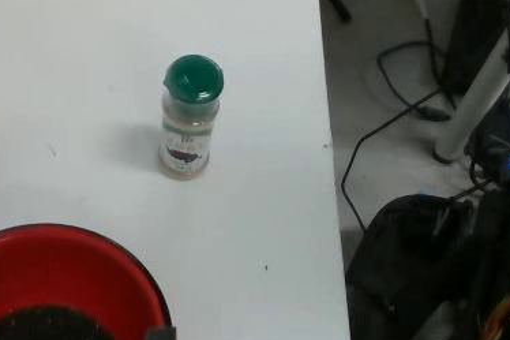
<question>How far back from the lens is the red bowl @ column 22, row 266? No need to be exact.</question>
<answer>Approx. 53 cm.</answer>
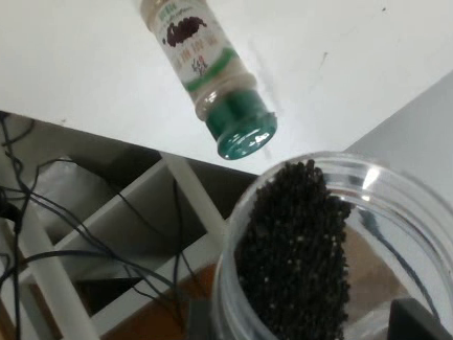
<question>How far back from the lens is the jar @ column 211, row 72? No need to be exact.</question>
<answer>Approx. 34 cm.</answer>
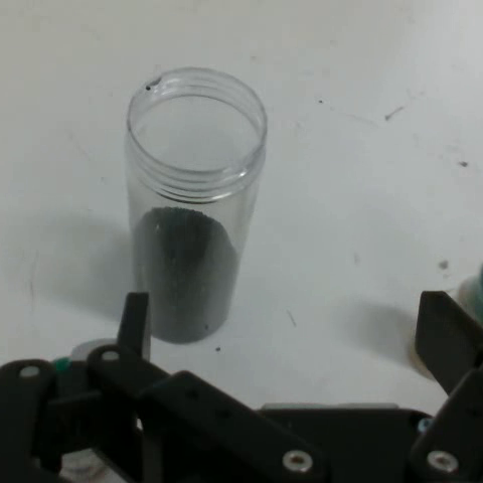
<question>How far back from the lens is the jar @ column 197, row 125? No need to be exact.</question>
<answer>Approx. 27 cm.</answer>
